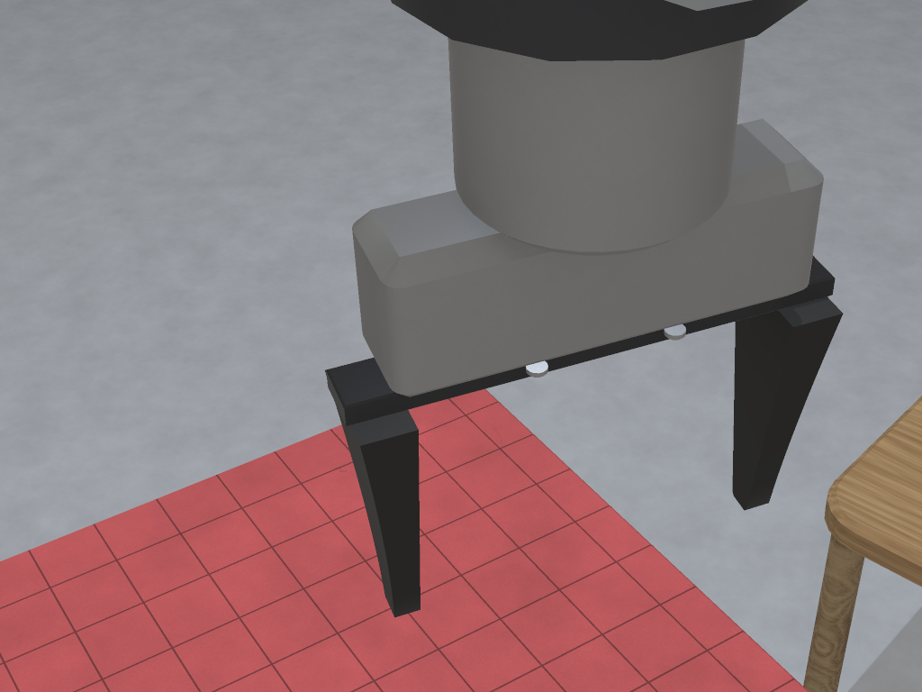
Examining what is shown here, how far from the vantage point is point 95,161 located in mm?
2510

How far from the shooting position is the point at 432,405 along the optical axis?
0.781 m

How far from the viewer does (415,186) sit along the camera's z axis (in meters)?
2.424

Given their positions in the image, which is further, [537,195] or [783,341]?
[783,341]

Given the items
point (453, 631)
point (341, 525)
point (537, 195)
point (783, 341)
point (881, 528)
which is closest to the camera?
point (537, 195)

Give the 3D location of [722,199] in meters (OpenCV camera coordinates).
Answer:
(0.053, -0.030, 0.298)

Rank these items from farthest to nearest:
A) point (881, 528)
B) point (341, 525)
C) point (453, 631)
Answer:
point (881, 528), point (341, 525), point (453, 631)

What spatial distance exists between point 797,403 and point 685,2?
168 millimetres

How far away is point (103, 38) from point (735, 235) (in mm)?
2771

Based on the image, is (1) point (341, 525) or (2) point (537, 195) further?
(1) point (341, 525)

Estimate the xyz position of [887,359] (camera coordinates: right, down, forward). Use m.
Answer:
(0.589, 0.019, 2.023)

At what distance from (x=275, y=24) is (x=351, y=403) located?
274.0 centimetres

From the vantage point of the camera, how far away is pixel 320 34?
9.554 feet

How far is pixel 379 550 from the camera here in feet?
1.176

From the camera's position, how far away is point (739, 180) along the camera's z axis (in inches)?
12.34

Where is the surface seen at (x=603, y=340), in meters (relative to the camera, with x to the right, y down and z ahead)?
(0.031, -0.001, 0.322)

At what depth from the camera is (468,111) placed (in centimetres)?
28.5

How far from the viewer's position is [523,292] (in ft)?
1.003

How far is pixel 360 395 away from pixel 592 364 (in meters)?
1.719

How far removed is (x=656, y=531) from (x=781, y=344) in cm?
143.4

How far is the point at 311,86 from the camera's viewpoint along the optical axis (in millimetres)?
2730

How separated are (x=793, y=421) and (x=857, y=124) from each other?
232.4cm

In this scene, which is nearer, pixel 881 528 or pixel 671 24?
pixel 671 24
